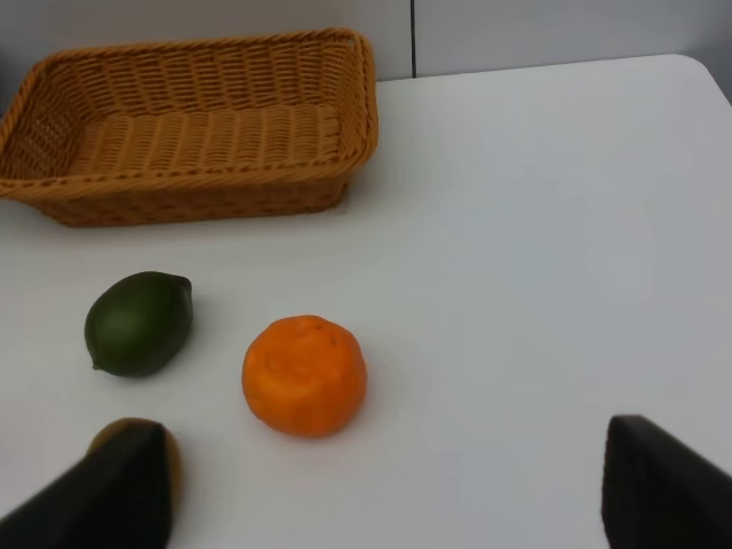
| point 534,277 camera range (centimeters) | 50.1 |
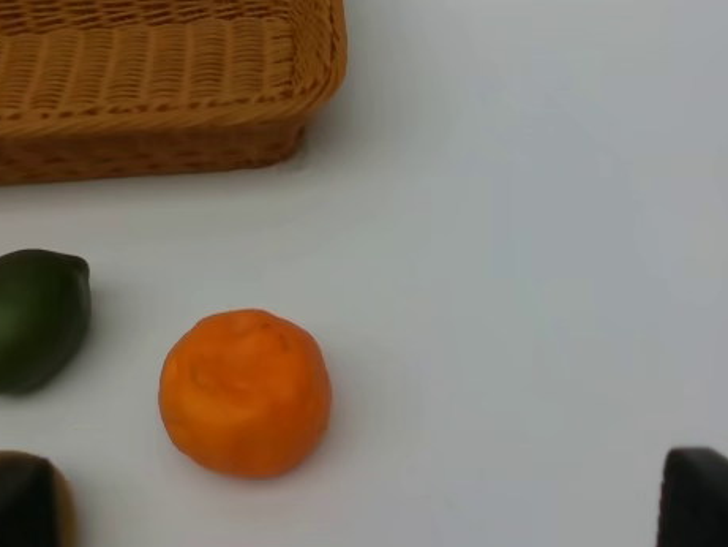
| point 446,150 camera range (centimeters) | 56.5 |
